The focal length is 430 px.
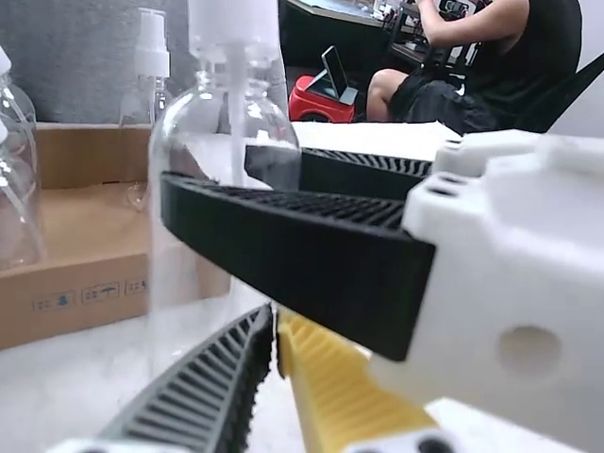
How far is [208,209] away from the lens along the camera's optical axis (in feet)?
0.277

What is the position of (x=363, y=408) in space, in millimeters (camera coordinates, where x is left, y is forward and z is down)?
(-12, 87, 37)

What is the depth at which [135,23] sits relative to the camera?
1.444 feet

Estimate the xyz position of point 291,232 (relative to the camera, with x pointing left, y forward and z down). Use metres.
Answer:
(0.002, 0.081, 0.001)

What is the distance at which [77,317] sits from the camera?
257 mm

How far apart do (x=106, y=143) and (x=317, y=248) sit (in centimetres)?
35.0

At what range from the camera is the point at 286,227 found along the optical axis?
81 mm

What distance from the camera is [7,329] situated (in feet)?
0.776

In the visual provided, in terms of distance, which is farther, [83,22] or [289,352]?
[83,22]

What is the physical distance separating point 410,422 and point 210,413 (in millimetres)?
39

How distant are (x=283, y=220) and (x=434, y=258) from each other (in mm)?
28

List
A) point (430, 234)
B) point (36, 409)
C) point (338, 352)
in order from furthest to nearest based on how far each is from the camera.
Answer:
point (36, 409) → point (338, 352) → point (430, 234)

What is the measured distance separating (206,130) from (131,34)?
1.299ft

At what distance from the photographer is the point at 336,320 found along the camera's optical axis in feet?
0.262

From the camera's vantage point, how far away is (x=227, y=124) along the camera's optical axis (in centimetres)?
12.3

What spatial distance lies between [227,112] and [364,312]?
0.245 feet

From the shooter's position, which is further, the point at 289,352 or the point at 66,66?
the point at 66,66

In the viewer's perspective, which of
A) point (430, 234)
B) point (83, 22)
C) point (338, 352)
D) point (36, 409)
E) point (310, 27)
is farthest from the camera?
point (310, 27)

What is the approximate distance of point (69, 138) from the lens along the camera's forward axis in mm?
355

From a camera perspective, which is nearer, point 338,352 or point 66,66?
point 338,352

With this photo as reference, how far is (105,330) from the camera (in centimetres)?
26.7

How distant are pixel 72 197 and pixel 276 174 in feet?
1.000

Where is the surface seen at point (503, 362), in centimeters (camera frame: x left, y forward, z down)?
(-3.3, 7.1, 2.2)
